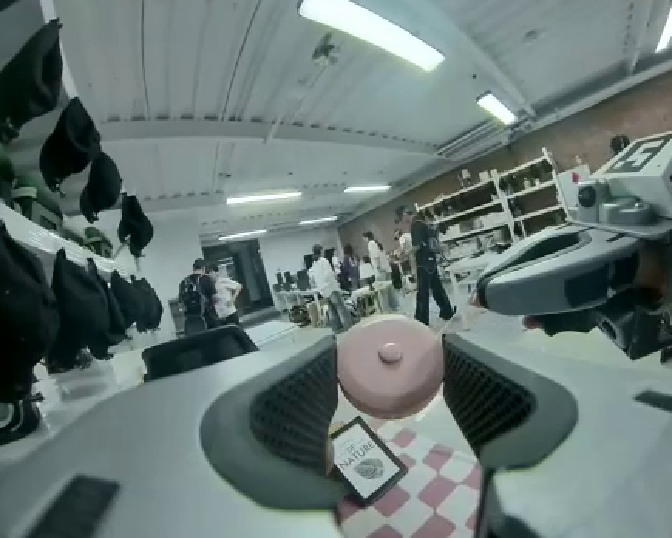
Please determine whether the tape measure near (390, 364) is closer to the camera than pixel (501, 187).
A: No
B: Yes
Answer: B: Yes
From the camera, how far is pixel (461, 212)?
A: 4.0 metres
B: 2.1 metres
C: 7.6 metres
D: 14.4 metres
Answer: A: 4.0 metres
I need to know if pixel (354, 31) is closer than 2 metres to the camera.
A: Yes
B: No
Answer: A: Yes
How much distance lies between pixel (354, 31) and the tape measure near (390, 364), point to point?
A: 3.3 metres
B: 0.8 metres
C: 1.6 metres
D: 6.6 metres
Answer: C: 1.6 metres
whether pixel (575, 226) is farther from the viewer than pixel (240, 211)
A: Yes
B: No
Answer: B: No
